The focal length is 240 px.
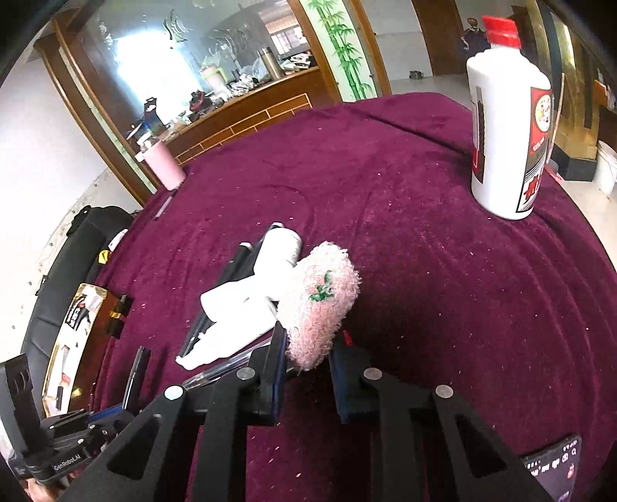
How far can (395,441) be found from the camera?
0.048 metres

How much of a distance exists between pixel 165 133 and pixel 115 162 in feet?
1.667

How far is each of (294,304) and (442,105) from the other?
50.8 centimetres

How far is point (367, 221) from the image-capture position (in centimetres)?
23.0

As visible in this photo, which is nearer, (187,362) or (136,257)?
(187,362)

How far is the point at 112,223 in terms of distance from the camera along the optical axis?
3.639 feet

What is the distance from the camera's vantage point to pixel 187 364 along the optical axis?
182 mm

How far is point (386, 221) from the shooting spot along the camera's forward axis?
220 millimetres

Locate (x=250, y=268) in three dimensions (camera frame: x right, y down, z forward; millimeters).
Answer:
(-54, 2, 230)

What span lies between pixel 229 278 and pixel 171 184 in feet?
1.592

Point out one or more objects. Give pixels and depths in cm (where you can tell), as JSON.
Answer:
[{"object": "maroon tablecloth", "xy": [444, 270], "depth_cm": 16.6}, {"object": "upright white bottle", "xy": [505, 128]}, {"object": "pink plush toy", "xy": [322, 299], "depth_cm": 10.0}]

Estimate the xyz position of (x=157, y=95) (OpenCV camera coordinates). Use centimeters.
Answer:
(-88.8, -102.3, 93.4)

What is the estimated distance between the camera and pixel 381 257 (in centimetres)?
19.7

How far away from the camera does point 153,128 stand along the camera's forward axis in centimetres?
96.2

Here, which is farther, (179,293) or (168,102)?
(168,102)

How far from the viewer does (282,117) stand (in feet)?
3.200

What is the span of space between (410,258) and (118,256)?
58.6 centimetres

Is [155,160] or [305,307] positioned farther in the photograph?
[155,160]
